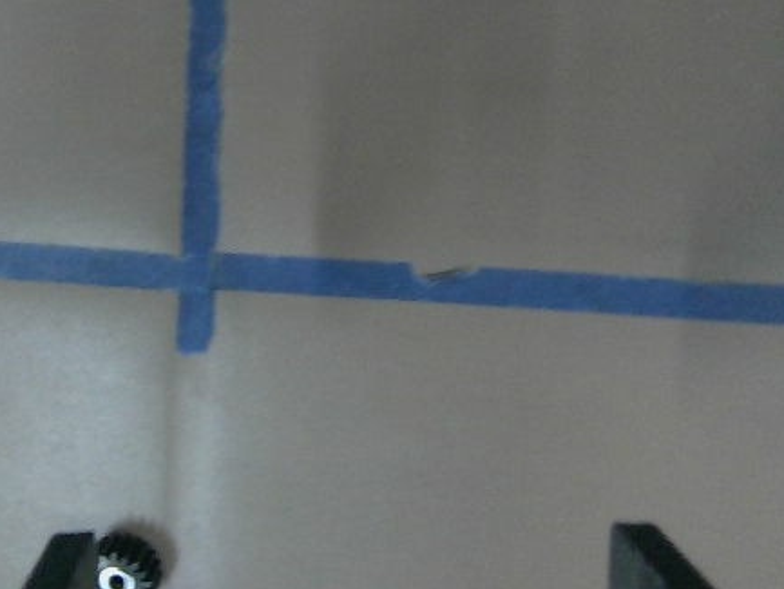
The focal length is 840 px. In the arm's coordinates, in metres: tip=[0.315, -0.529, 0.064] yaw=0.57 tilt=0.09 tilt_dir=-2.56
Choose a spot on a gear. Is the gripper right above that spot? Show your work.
Gear: at (127, 560)
Spot straight below the gripper: (354, 433)
Offset right in the picture ~ -0.062 m
Offset up in the picture ~ -0.036 m
Picture right, in the arm's axes = (cos(yaw), sin(yaw)) = (cos(0.57), sin(0.57)) = (0.842, 0.540)
Picture up, in the arm's axes = (-sin(yaw), cos(yaw)) = (-0.540, 0.842)
Move = offset right * picture right + offset up * picture up = -0.062 * (0.842, 0.540) + (-0.036) * (-0.540, 0.842) = (-0.033, -0.064) m
Target = tip + move = (0.315, -0.529) + (-0.033, -0.064) = (0.282, -0.593) m
Distance to move = sqrt((-0.033)**2 + (-0.064)**2) = 0.072 m
Lined up (within 0.02 m)? 0.072 >= 0.02, so no
